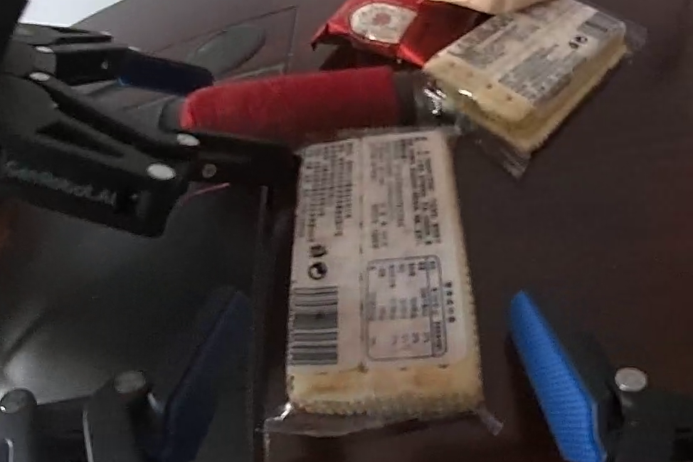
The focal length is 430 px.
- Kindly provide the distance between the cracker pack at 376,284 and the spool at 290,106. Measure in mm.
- 85 mm
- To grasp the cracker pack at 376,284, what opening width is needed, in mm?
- 56 mm
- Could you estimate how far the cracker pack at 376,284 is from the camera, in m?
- 0.130 m
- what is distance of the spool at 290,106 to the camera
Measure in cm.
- 17.5 cm
